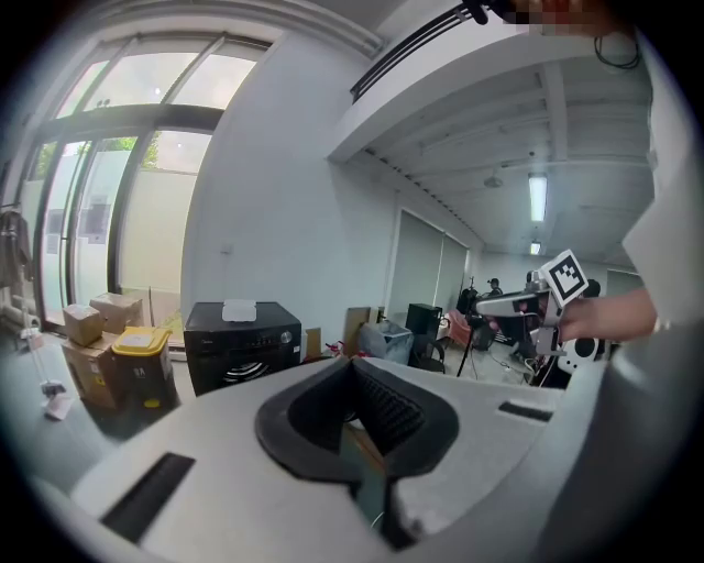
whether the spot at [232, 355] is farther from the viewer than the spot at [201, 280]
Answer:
no
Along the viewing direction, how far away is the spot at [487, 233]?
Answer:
approximately 391 cm
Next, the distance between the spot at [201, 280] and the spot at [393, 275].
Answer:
approximately 230 cm
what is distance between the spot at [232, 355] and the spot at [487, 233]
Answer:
approximately 575 cm
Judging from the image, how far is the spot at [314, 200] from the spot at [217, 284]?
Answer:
approximately 124 cm
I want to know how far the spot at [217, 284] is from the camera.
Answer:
approximately 123 cm
